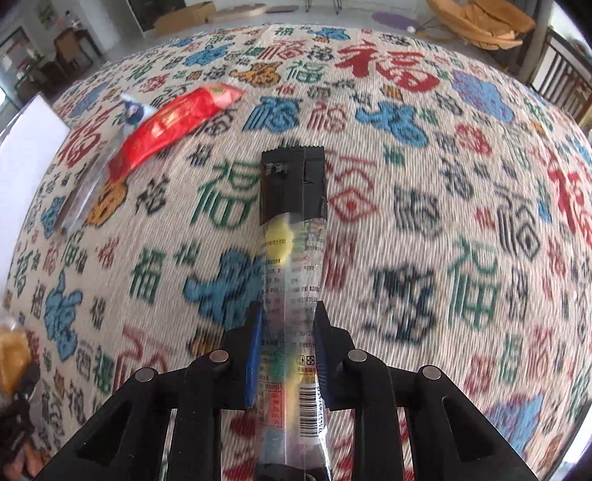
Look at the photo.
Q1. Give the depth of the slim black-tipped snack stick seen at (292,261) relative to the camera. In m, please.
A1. About 0.113 m.

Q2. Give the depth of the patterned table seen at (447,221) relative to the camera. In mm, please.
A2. Its depth is about 137 mm.

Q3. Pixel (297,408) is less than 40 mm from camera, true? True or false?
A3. False

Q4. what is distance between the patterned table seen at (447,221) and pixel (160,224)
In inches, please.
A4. Approximately 7.6 in.

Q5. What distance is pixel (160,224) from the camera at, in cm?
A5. 15.4 cm, roughly.

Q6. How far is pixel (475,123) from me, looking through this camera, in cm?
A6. 17.1 cm.

